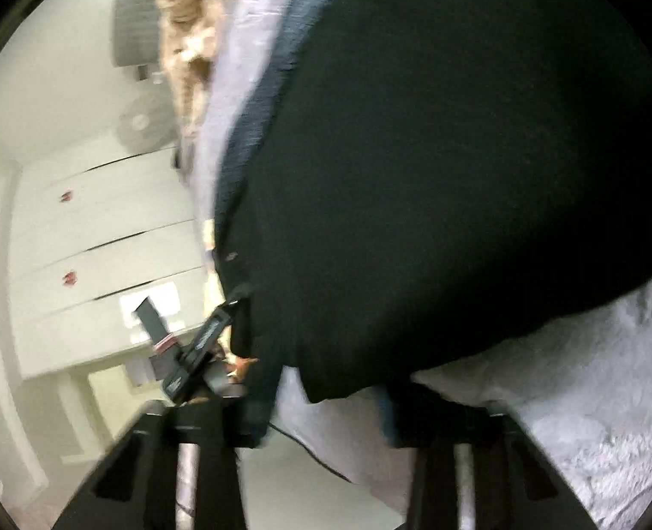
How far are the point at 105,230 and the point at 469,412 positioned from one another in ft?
6.61

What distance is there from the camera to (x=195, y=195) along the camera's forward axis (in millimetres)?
693

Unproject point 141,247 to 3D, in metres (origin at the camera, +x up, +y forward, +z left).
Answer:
(0.130, 1.439, 1.221)

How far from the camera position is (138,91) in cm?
115.5

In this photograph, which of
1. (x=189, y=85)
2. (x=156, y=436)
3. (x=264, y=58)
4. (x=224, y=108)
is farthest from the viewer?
(x=189, y=85)

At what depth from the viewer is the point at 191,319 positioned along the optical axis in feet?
4.96

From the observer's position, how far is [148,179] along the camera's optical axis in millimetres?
1523

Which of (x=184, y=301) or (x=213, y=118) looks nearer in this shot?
(x=213, y=118)

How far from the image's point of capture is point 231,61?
188 millimetres

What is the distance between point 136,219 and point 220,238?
1.64 metres

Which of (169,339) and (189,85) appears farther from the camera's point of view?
(189,85)

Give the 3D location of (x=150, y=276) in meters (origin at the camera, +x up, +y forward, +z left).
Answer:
(-0.065, 1.435, 1.134)

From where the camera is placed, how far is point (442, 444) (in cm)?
6.0

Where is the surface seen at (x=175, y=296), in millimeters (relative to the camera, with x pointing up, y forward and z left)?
(-196, 1493, 964)

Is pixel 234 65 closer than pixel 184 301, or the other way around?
pixel 234 65

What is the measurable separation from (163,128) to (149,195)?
51.3cm

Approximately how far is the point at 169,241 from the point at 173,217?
0.573 feet

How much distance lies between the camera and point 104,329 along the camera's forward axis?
1.22 meters

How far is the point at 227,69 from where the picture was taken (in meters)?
0.20

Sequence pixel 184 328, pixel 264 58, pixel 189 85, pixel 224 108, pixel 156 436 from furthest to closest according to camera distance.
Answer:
pixel 184 328 → pixel 189 85 → pixel 224 108 → pixel 264 58 → pixel 156 436

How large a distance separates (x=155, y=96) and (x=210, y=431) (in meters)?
2.05

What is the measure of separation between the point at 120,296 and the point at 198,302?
0.55 metres

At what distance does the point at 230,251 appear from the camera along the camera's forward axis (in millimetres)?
306
